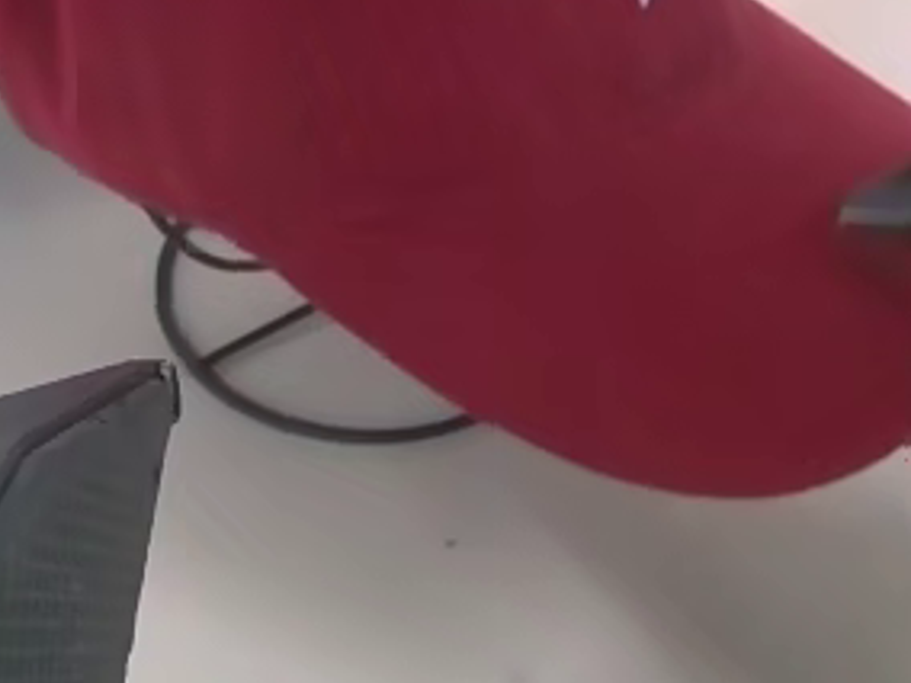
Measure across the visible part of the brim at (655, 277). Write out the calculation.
Actual size ≈ 7.3 cm
Endpoints: (589, 143), (765, 496)
Size in the image = √((765 - 589)² + (496 - 143)²) = 394 px
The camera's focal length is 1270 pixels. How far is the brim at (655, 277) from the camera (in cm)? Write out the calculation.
Depth = focal length · actual size / size in the image = 1270 · 7.3 / 394 = 23.5 cm
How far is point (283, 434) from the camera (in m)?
0.338
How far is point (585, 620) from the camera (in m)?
0.306
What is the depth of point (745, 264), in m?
0.235
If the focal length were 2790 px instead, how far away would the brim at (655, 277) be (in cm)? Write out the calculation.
Depth = focal length · actual size / size in the image = 2790 · 7.3 / 394 = 51.7 cm
